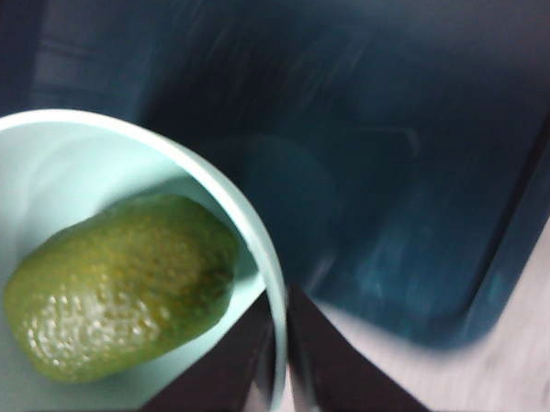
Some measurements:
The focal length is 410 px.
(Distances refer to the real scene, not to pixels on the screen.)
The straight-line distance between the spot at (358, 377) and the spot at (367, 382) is 0.2 cm.
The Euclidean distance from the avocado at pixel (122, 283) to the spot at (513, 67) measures 15.9 cm.
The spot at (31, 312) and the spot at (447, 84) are 16.5 cm apart.
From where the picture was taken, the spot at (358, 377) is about 7.5 cm away.
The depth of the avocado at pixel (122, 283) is 11.8 cm.
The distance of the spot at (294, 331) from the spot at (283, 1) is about 13.8 cm.
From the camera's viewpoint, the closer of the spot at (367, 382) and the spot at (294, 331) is the spot at (367, 382).
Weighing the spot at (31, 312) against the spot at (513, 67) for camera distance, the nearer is the spot at (31, 312).
